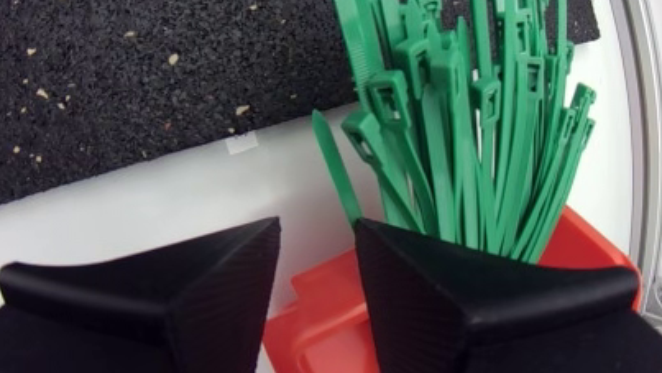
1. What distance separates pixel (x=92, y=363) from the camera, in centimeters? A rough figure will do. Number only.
3
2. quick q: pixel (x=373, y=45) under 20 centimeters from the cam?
yes
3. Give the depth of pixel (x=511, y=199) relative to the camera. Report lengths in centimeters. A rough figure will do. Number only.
13
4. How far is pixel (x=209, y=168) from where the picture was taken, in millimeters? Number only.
170
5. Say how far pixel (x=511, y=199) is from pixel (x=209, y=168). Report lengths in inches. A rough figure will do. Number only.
5
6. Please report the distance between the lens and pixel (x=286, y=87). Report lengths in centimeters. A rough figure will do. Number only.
16
